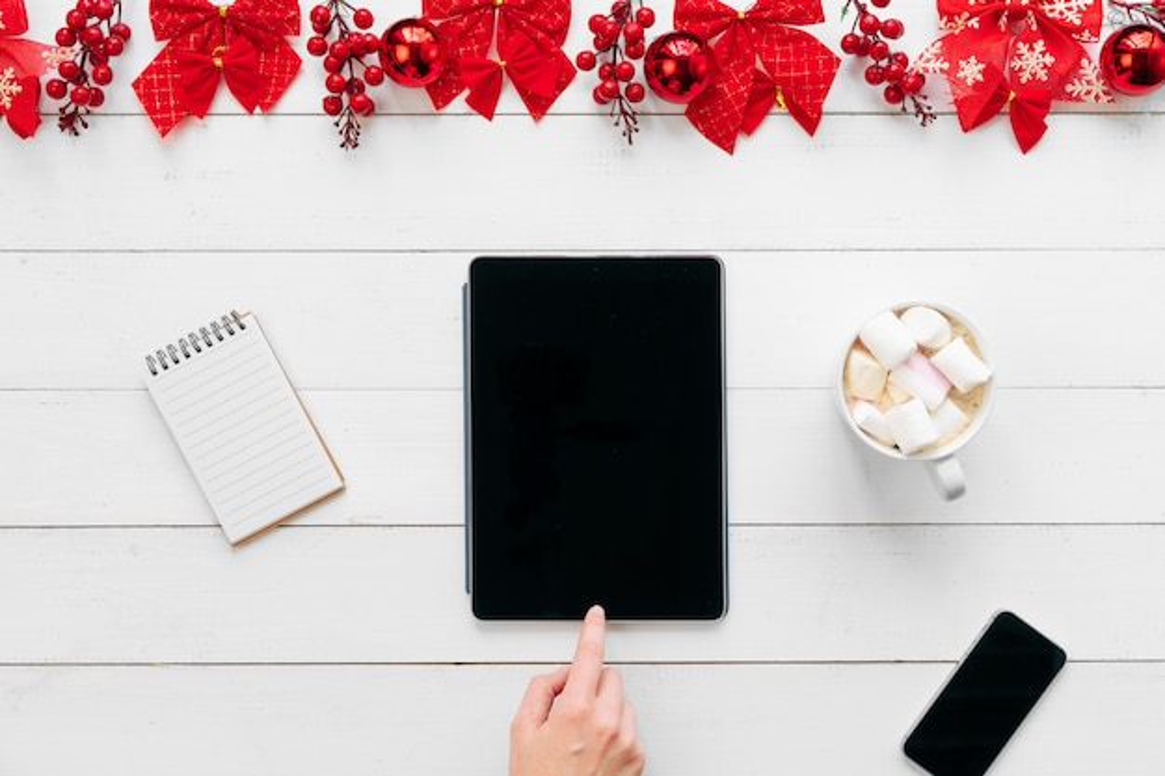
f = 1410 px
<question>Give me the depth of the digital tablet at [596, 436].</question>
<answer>97.1 cm</answer>
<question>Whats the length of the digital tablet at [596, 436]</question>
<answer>24.6 cm</answer>
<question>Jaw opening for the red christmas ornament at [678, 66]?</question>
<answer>4.8 cm</answer>
